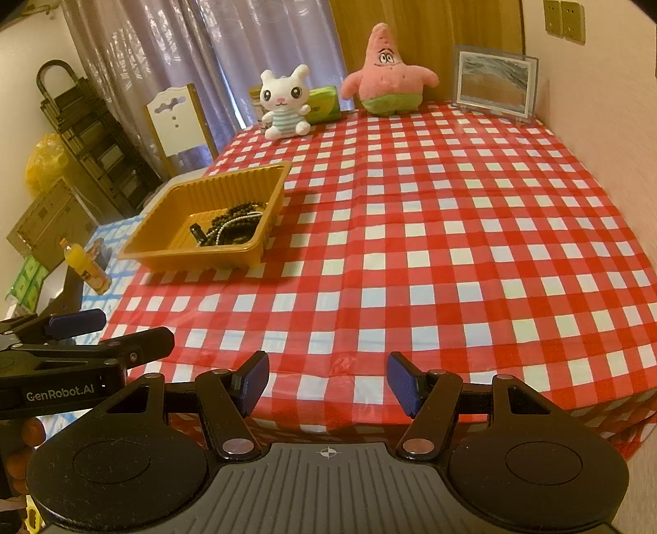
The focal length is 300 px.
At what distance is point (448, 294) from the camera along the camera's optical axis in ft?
1.099

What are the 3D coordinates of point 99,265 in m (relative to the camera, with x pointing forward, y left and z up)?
(1.037, 0.962, 0.077)

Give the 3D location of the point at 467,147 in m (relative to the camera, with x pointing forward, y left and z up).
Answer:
(0.541, -0.290, 0.279)

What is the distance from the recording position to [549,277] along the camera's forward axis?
0.311 metres

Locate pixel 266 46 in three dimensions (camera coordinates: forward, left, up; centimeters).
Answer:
(129.3, 33.2, 130.3)

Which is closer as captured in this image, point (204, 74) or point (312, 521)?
point (312, 521)

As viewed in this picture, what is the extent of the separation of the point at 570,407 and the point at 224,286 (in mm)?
456

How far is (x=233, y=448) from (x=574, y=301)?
15.29 inches

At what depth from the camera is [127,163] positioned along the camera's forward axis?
1928mm

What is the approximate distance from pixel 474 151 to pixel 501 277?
0.336 meters

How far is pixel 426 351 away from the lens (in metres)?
0.296

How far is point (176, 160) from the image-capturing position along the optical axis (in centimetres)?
178.7

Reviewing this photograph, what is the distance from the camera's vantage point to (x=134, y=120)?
1.709 metres

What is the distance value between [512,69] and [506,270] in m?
0.574

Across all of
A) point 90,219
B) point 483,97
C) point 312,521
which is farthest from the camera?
point 90,219

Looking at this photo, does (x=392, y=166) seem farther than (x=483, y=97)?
No

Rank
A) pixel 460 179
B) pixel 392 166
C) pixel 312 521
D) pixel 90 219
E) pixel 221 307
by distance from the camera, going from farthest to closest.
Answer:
pixel 90 219, pixel 392 166, pixel 460 179, pixel 221 307, pixel 312 521

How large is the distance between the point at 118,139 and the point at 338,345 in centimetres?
251.4

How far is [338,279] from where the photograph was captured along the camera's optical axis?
0.389 m

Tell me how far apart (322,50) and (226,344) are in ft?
5.365

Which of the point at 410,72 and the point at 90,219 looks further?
the point at 90,219

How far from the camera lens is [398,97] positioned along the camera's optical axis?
64.7cm

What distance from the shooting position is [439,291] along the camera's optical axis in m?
0.340
